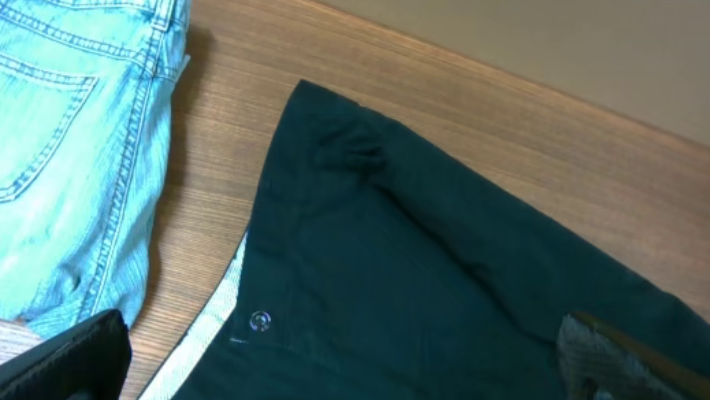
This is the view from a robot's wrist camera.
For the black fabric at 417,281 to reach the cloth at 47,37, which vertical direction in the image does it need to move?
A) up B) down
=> A
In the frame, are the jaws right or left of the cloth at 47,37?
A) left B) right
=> B
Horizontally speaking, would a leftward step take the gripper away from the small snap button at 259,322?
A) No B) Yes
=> A
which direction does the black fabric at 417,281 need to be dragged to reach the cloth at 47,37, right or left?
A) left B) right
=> A
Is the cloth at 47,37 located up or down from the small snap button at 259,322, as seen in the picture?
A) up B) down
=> A
